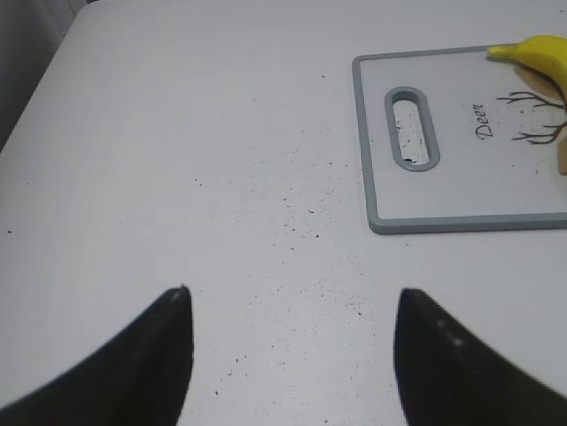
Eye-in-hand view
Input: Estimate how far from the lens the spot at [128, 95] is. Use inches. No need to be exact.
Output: 21
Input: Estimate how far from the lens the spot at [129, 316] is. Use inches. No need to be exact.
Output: 15
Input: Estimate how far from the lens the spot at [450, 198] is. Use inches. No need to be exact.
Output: 16
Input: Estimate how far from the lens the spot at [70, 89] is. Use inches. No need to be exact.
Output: 22
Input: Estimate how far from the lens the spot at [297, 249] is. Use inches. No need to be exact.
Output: 15
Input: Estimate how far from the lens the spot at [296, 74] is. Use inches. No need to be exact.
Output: 21
